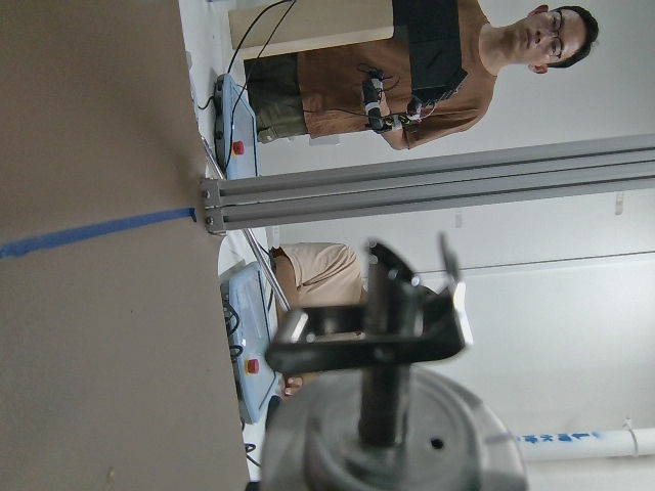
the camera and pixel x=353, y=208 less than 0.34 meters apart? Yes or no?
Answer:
No
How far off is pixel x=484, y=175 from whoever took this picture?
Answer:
53.9 centimeters or so.
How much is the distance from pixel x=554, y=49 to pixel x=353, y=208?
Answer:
118.3 centimeters or so.
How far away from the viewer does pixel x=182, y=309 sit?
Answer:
It's 50.5 centimeters away.
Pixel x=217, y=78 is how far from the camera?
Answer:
It's roughly 100.8 centimeters from the lens.
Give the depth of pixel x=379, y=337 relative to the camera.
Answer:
Close to 22.4 centimeters.
